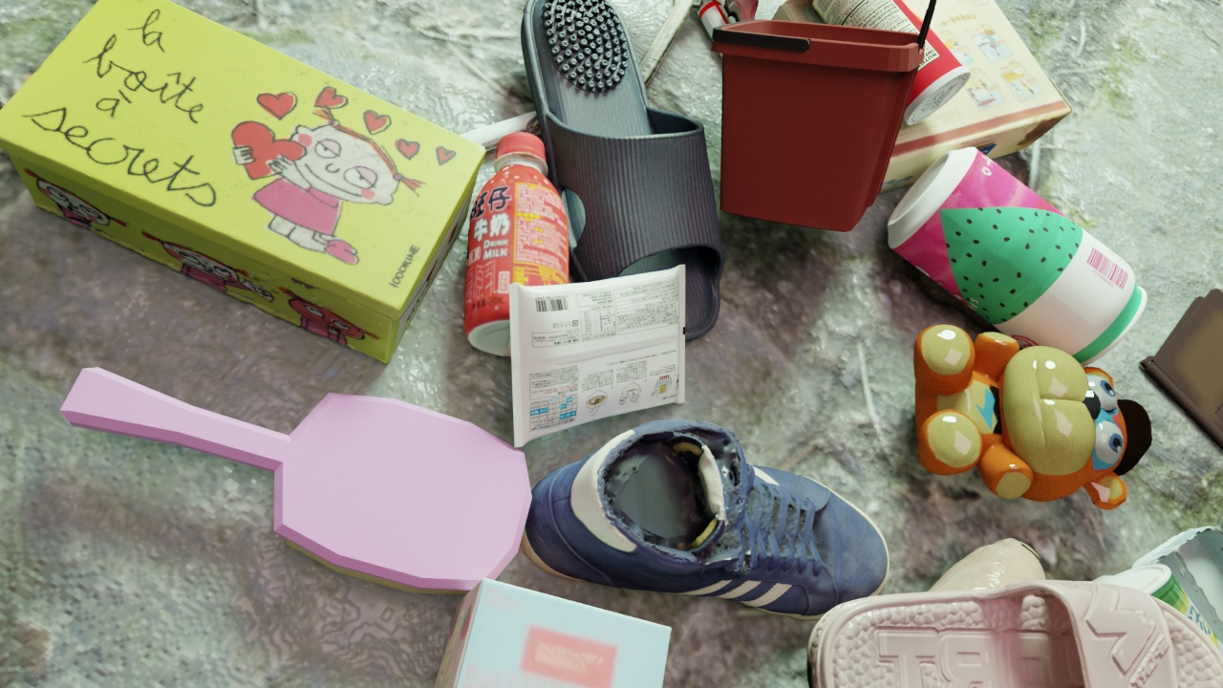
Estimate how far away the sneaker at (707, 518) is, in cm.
47.2
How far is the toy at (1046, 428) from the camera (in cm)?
57.7
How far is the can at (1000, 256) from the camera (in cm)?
62.7
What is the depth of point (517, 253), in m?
0.502
